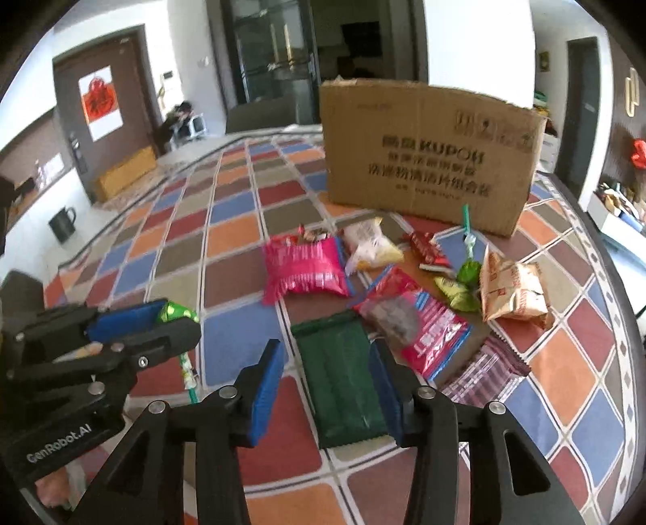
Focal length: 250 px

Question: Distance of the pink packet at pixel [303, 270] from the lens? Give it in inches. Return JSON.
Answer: {"estimate_in": 7.5}

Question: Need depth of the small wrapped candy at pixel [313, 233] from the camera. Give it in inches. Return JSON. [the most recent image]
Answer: {"estimate_in": 9.5}

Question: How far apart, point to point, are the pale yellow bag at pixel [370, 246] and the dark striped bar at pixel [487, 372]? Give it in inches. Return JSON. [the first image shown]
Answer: {"estimate_in": 5.3}

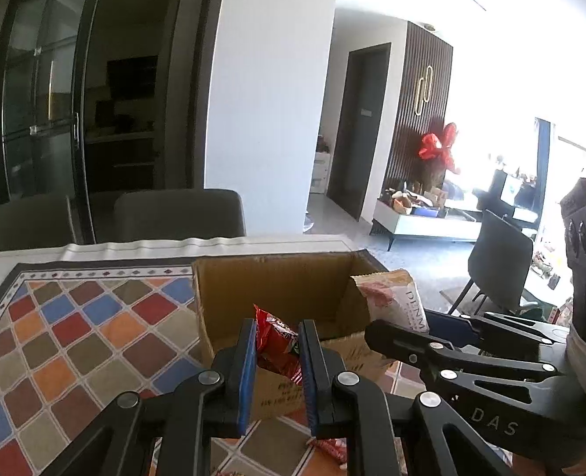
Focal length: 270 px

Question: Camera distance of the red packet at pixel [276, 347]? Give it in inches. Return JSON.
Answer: {"estimate_in": 4.6}

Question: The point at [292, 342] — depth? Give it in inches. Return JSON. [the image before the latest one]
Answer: {"estimate_in": 6.9}

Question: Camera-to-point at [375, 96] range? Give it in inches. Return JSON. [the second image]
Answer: {"estimate_in": 107.6}

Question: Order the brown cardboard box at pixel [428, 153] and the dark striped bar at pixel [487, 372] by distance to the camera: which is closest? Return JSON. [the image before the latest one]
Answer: {"estimate": "dark striped bar"}

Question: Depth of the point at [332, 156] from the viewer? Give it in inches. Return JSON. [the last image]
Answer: {"estimate_in": 142.1}

